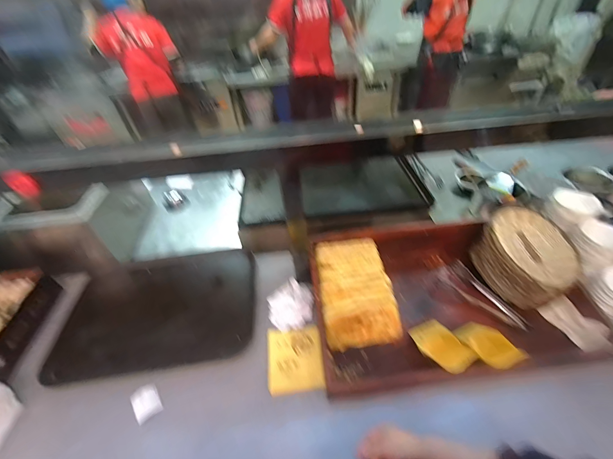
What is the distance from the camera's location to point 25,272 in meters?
0.767

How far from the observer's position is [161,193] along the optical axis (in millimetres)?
1135

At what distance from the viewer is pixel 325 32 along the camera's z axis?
1.839m

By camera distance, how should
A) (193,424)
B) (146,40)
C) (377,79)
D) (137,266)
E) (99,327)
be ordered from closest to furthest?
(193,424)
(99,327)
(137,266)
(146,40)
(377,79)

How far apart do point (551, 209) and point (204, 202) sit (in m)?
1.144

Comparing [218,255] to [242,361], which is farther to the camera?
[218,255]

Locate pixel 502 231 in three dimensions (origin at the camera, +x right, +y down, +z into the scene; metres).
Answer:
(0.481, 0.005, 0.695)

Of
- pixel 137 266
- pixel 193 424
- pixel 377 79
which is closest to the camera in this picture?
pixel 193 424

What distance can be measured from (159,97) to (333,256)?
73.26 inches

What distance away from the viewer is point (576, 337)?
0.617 metres

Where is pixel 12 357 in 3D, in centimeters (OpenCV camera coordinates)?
(-67.8, 29.7, 67.8)

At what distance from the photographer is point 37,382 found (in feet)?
2.146

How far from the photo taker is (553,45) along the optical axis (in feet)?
6.585

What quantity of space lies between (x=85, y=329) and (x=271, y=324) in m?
0.482

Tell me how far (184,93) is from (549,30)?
8.583 feet

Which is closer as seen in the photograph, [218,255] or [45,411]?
[45,411]

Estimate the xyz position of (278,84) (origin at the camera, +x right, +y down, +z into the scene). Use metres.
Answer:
(-0.208, -1.106, 2.208)

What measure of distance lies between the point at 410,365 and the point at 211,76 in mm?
2387

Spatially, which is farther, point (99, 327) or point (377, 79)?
point (377, 79)

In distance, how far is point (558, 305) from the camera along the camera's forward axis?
655 mm

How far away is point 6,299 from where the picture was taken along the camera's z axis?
74.5 cm

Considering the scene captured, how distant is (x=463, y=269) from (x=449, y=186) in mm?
392

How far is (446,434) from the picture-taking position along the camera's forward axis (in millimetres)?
579
